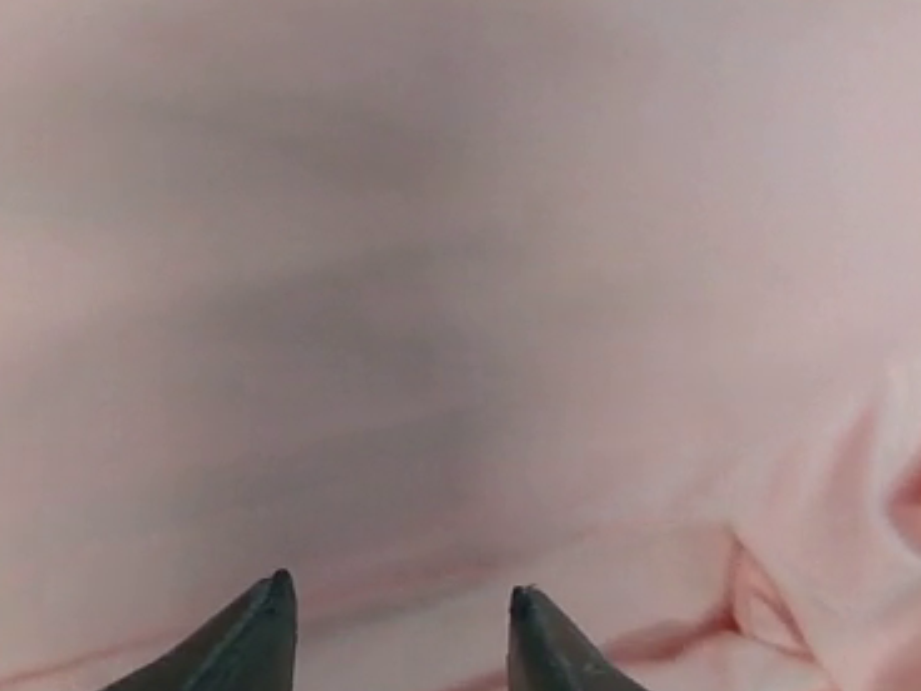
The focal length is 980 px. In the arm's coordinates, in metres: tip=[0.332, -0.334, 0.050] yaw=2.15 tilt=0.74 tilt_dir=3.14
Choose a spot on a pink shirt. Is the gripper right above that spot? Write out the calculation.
Pink shirt: pixel (394, 209)
Going straight down, the gripper lands at: (326, 541)
Error right in the image ≈ 0.013 m
Error up in the image ≈ 0.058 m
Image right, in the arm's axes = (cos(yaw), sin(yaw)) = (cos(2.15), sin(2.15)) = (-0.547, 0.837)
Image up, in the arm's axes = (-sin(yaw), cos(yaw)) = (-0.837, -0.547)
Move = error right · image right + error up · image up = 0.013 · (-0.547, 0.837) + 0.058 · (-0.837, -0.547) = (-0.056, -0.021) m
Goal = tip + move = (0.332, -0.334) + (-0.056, -0.021) = (0.276, -0.355) m
Length of the move = √((-0.056)² + (-0.021)²) = 0.060 m
Lined up (within 0.02 m)? 0.060 ≥ 0.02, so no
